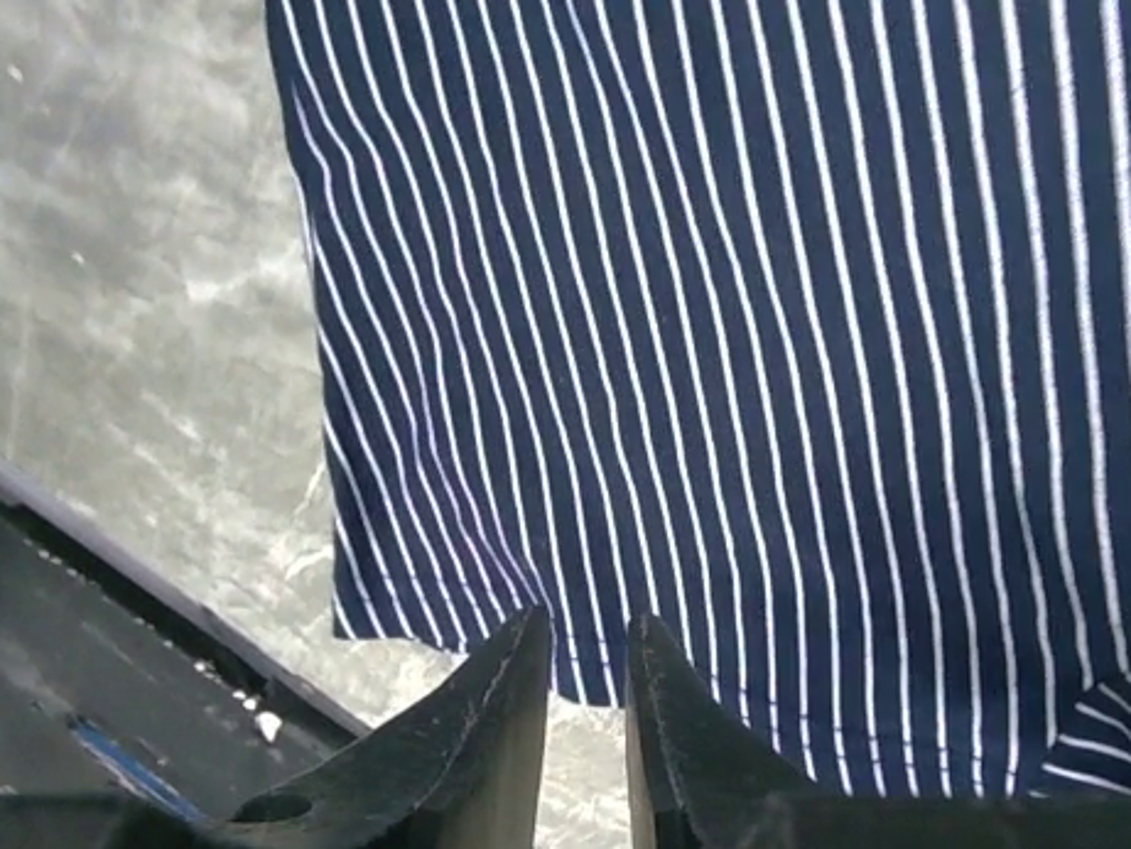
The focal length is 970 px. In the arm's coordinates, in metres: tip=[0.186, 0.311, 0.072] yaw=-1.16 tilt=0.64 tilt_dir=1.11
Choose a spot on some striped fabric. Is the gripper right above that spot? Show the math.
Striped fabric: at (791, 288)
Going straight down, the gripper lands at: (714, 507)
Gap right in the picture ≈ 0.013 m
Gap up in the picture ≈ 0.045 m
Picture right, in the arm's axes = (cos(yaw), sin(yaw)) = (cos(-1.16), sin(-1.16)) = (0.399, -0.917)
Picture up, in the arm's axes = (-sin(yaw), cos(yaw)) = (0.917, 0.399)
Move = gap right · picture right + gap up · picture up = 0.013 · (0.399, -0.917) + 0.045 · (0.917, 0.399) = (0.046, 0.006) m
Goal = tip + move = (0.186, 0.311) + (0.046, 0.006) = (0.232, 0.317) m
Distance to move = √(0.046² + 0.006²) = 0.046 m
Lined up (within 0.02 m)? 0.046 ≥ 0.02, so no
